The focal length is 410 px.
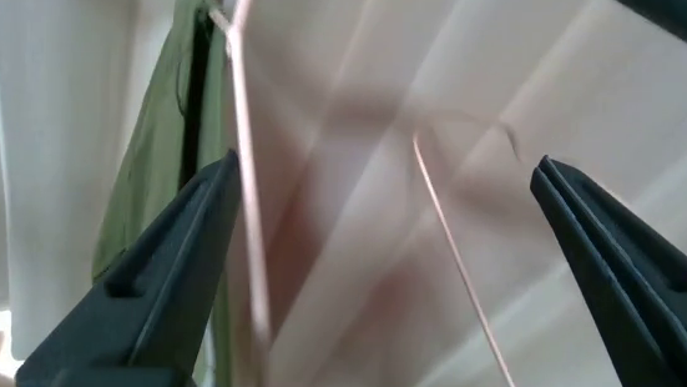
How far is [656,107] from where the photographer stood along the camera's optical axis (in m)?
0.292

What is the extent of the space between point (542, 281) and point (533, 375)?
0.160 m

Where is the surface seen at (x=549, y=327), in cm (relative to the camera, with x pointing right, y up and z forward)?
(23.5, -15.3, 45.2)

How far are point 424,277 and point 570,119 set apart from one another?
0.787 ft

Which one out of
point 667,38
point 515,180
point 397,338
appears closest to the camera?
point 667,38

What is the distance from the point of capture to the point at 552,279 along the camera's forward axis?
0.416 meters

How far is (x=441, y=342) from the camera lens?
20.74 inches

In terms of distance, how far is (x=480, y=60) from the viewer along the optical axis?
12.33 inches

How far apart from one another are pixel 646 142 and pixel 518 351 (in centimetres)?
29.5

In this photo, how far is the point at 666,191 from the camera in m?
0.329

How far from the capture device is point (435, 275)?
464 mm

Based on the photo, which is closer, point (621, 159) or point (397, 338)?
point (621, 159)

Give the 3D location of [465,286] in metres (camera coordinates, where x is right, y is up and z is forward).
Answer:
(0.140, -0.106, 0.459)

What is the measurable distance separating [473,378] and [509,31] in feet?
1.493

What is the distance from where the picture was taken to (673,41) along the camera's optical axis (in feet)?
0.882

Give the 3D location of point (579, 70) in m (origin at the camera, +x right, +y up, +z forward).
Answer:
(0.177, 0.092, 0.292)

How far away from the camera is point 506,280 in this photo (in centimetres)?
43.5

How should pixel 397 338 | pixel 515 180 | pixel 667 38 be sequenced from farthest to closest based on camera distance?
pixel 397 338
pixel 515 180
pixel 667 38

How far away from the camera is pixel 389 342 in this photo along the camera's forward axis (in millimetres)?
562

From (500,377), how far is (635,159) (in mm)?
341

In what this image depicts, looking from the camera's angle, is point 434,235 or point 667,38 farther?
point 434,235

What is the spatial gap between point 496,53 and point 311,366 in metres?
0.553

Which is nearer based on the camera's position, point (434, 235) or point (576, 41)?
point (576, 41)
